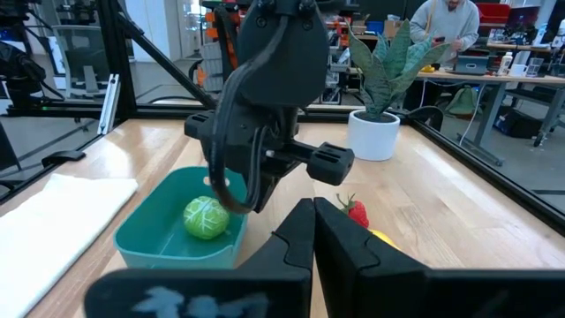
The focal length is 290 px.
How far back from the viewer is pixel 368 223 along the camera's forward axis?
0.370 meters

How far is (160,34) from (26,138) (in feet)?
8.933

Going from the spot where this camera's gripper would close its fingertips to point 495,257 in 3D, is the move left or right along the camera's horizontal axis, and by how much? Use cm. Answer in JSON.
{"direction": "right", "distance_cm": 23.8}

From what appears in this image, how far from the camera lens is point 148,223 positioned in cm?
30.7

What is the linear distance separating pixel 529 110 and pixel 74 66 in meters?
5.329

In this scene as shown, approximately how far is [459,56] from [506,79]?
43.1 centimetres

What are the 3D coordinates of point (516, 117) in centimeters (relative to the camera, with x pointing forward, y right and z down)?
(323.2, 265.8, -48.6)

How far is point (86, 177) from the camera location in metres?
0.459

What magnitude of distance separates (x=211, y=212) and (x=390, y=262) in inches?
11.55

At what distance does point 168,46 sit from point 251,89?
525.9cm

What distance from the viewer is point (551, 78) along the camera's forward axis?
2.439 meters

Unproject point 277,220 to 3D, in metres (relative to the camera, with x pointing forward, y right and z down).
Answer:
(0.384, -0.008, 0.081)

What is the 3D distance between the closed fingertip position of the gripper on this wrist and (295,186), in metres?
0.353

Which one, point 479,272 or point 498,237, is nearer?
point 479,272

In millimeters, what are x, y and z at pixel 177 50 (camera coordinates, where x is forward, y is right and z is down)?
(4835, -1799, -1864)

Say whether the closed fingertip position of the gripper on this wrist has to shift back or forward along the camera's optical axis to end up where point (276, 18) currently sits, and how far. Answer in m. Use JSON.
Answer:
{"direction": "forward", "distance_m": 0.069}

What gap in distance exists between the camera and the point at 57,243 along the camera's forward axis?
1.030ft

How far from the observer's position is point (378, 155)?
0.551 metres

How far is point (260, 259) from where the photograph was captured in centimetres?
6.1

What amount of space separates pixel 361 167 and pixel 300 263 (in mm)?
492

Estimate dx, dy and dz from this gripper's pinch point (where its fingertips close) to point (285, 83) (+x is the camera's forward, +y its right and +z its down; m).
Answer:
(0.078, -0.009, -0.069)

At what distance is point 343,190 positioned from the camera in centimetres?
45.3

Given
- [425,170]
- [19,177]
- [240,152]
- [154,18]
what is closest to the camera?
[240,152]

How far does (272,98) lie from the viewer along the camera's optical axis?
191mm

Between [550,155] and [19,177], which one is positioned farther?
[550,155]

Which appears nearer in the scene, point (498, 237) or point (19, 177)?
point (498, 237)

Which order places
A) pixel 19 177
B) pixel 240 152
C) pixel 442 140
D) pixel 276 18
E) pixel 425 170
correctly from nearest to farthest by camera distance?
pixel 276 18 → pixel 240 152 → pixel 425 170 → pixel 442 140 → pixel 19 177
